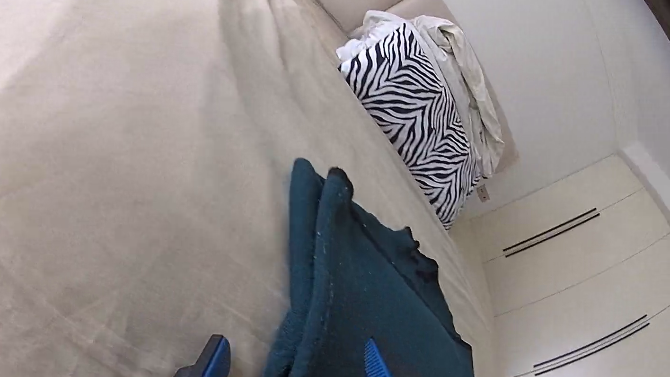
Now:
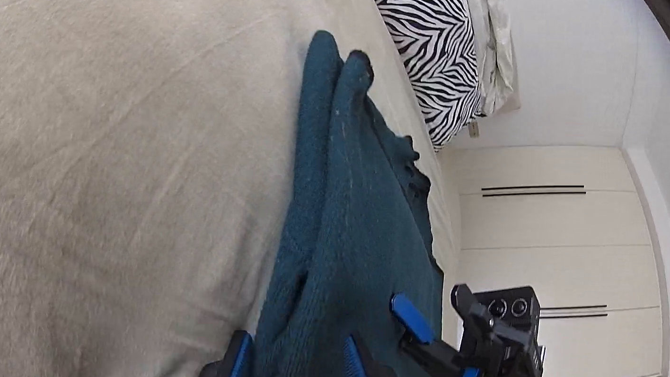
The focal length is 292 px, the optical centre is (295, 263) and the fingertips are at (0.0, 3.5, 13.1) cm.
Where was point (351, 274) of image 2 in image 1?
[340, 367]
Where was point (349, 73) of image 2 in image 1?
[329, 192]
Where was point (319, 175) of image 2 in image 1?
[307, 290]
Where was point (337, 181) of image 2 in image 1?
[318, 294]
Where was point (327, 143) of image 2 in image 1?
[312, 262]
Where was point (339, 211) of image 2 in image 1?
[317, 319]
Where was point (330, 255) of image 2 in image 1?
[308, 355]
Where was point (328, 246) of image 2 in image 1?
[306, 348]
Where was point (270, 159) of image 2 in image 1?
[267, 283]
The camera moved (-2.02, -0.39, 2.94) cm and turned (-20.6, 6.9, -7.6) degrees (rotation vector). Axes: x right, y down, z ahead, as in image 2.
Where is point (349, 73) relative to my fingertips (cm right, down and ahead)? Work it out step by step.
Match in image 1: (329, 192)
Lens distortion: too large to triangulate
Depth ≈ 15.3 cm
Right of the camera ≈ 3.4 cm
Down from the camera ≈ -12.0 cm
Offset = (right, down, depth) - fingertips = (3.4, -12.0, 15.3) - (0.0, 3.5, 13.1) = (3.4, -15.5, 2.2) cm
If I closed now, would that point be between the fingertips? no
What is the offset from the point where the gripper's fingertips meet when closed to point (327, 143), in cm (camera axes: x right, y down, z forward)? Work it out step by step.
Match in image 1: (312, 262)
Lens distortion: small
With the camera's turn undone = (312, 262) rotated by (20.6, -6.9, 7.6) degrees = (284, 152)
Disparity in x = 284 - 327 = -43 px
Pixels from centre = 284 - 295 = -11 px
Depth = (focal length * move right - pixels from centre * move ahead) / disparity = (292 * (-2.02) - (-11) * 2.94) / (-43) = (-589.84 - (-32.34)) / (-43) = -557.5 / (-43) = 13.0 cm
Right of the camera ≈ 1.5 cm
Down from the camera ≈ -5.7 cm
Offset = (right, down, depth) - fingertips = (1.5, -5.7, 13.0) - (0.0, 3.5, 13.1) = (1.5, -9.2, -0.1) cm
If I closed now, would that point be between the fingertips? no
